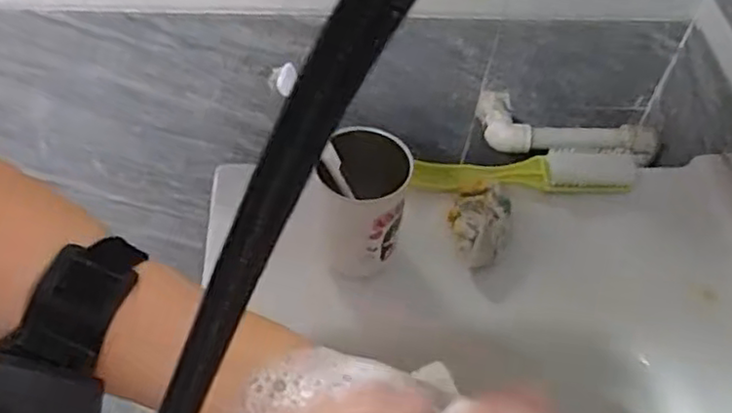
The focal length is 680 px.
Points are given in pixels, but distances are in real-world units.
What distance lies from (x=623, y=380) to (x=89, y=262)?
457 mm

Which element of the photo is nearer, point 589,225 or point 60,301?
point 60,301

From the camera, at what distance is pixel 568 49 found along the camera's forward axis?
30.68 inches

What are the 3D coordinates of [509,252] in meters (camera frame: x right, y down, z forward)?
(0.127, 0.041, 0.606)

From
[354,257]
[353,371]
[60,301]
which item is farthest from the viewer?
[354,257]

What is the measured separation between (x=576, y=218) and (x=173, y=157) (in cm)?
49.8

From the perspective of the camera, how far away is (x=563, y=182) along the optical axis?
2.211 feet

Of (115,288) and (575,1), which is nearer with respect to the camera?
(115,288)

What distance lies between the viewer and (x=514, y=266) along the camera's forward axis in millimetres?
602

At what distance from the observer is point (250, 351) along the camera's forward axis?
0.317 meters

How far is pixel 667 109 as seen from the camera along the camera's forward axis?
0.848 meters

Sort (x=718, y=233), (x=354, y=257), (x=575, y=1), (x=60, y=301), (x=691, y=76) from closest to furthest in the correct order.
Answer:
(x=60, y=301) → (x=354, y=257) → (x=718, y=233) → (x=575, y=1) → (x=691, y=76)

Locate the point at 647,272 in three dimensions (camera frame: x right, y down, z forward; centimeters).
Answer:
(25.3, 6.0, 61.6)

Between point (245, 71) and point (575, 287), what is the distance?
0.426 meters

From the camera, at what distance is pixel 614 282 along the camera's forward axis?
23.96 inches

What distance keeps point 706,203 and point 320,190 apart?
0.389 metres

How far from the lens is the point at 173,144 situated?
848 millimetres

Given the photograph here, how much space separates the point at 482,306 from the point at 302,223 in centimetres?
17.4

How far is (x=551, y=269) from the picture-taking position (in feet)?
1.997

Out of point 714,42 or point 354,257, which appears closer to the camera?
point 354,257

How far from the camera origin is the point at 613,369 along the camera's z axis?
22.96 inches

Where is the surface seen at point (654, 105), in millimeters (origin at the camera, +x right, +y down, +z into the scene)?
(359, -125, 850)

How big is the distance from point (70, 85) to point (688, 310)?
2.224 ft
